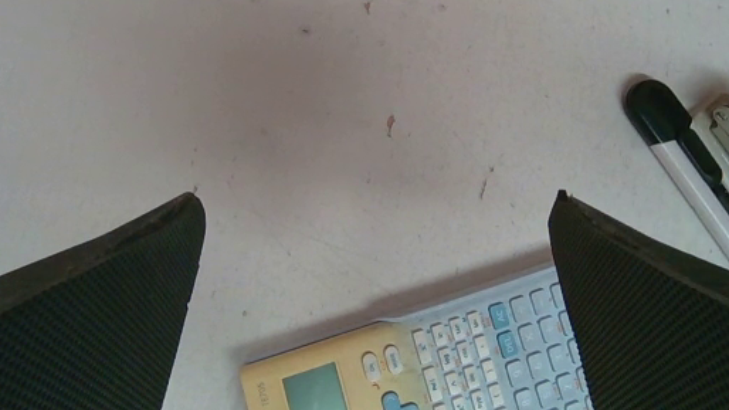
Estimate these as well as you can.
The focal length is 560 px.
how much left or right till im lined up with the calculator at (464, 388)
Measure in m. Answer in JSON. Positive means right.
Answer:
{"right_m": 0.038}
